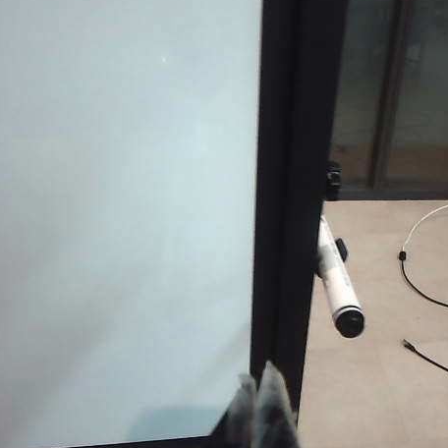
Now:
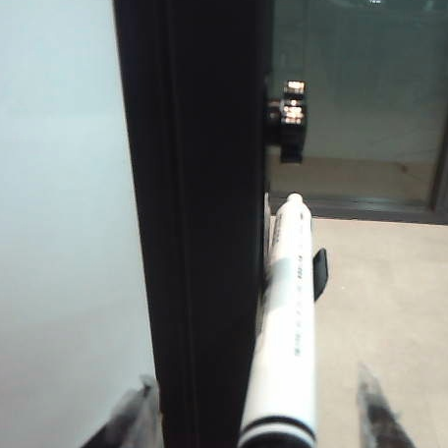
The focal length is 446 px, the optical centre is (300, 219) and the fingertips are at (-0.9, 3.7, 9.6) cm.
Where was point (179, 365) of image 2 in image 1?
[268, 304]
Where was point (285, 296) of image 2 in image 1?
[333, 262]
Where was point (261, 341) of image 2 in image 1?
[330, 282]
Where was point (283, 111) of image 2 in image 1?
[331, 178]
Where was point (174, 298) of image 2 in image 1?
[272, 268]
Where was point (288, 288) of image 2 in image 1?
[333, 259]
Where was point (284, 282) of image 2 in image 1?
[330, 256]
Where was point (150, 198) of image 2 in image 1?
[267, 221]
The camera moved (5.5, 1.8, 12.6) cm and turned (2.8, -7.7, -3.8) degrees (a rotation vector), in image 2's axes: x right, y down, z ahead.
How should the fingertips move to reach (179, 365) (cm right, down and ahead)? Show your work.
Same point in image 1: (268, 304)
Lens distortion: small
Without the rotation = (268, 304) rotated by (-2.8, 7.7, 3.8) degrees = (322, 326)
Shift in x = 322 - 179 = 143 px
Pixels from centre = 322 - 300 = 22 px
Depth = (focal length × move right - pixels from centre × move ahead) / shift = (446 × 5.5 - 22 × 12.6) / 143 = (2453 - 277.2) / 143 = 2175.8 / 143 = 15.2 cm
Right of the camera = (x - centre x) × depth / focal length = (179 - 300) × 15.2 / 446 = -4.1 cm
Down from the camera = (y - centre y) × depth / focal length = (365 - 219) × 15.2 / 446 = 5.0 cm
Offset = (right, down, depth) - fingertips = (-4.1, 5.0, 15.2) - (-0.9, 3.7, 9.6) = (-3.2, 1.3, 5.6) cm
Would the fingertips close on that exact spot? no
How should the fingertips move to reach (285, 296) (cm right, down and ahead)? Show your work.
Same point in image 1: (333, 262)
Lens distortion: small
Without the rotation = (333, 262) rotated by (-2.8, 7.7, 3.8) degrees = (391, 289)
Shift in x = 391 - 285 = 106 px
Pixels from centre = 391 - 300 = 91 px
Depth = (focal length × move right - pixels from centre × move ahead) / shift = (446 × 5.5 - 91 × 12.6) / 106 = (2453 - 1146.6) / 106 = 1306.4 / 106 = 12.3 cm
Right of the camera = (x - centre x) × depth / focal length = (285 - 300) × 12.3 / 446 = -0.4 cm
Down from the camera = (y - centre y) × depth / focal length = (296 - 219) × 12.3 / 446 = 2.1 cm
Offset = (right, down, depth) - fingertips = (-0.4, 2.1, 12.3) - (-0.9, 3.7, 9.6) = (0.5, -1.6, 2.7) cm
Would the fingertips close on that exact spot? no
